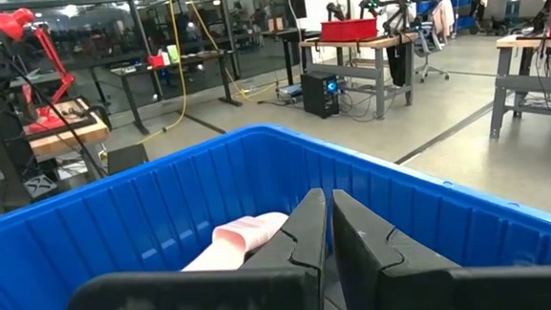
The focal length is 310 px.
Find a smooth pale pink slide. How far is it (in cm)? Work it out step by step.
Location: (241, 235)
Edges: (219, 225), (245, 254)
Size in pixels = √((245 − 219)² + (254 − 225)²) = 39 px
Real size ≈ 6.2 cm
Depth = focal length × real size / size in pixels = 310 × 6.2 / 39 = 49.3 cm
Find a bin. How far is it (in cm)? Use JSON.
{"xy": [132, 223], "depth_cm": 44.9}
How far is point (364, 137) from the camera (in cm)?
317.5
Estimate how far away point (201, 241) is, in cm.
52.5
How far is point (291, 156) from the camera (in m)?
0.543
